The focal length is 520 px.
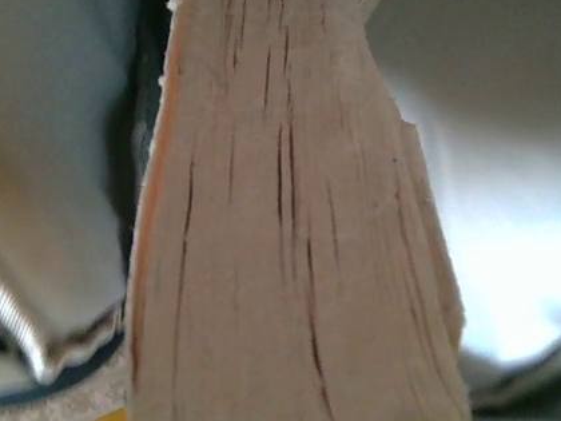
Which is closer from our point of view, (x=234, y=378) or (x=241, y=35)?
(x=234, y=378)

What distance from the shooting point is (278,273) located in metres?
0.059

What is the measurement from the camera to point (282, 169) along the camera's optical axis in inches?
2.53

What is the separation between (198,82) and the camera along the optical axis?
68mm

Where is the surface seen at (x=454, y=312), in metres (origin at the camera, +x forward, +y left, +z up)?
(0.059, -0.020, -0.011)

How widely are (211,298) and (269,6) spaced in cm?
4.4

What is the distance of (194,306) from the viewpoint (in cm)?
5.6

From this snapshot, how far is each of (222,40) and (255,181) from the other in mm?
22

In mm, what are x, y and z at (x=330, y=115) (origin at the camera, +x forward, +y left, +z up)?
(69, -6, 12)

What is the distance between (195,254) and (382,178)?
0.025 meters

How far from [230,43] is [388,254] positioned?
0.036 m

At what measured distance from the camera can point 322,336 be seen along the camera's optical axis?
56 millimetres

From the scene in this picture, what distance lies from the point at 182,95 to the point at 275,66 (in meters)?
0.014

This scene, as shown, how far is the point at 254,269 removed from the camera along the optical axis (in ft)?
0.192

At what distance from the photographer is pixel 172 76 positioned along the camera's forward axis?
6.8cm

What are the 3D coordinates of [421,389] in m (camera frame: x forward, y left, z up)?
(0.054, -0.014, -0.018)

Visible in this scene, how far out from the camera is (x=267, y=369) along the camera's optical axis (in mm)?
53

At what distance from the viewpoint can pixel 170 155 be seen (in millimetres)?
63

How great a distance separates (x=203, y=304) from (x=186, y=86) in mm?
29

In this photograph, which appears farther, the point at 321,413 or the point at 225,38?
the point at 225,38
